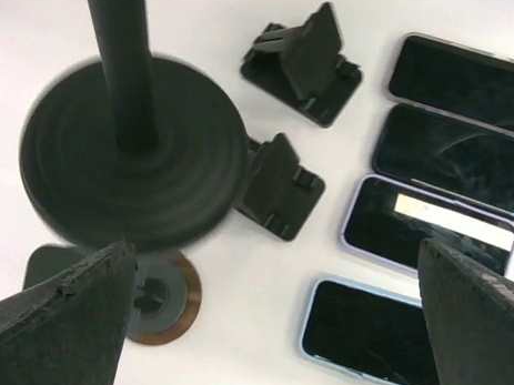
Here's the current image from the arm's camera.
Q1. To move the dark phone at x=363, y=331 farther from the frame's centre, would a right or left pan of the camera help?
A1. Left.

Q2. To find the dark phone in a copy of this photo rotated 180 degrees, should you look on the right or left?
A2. Left.

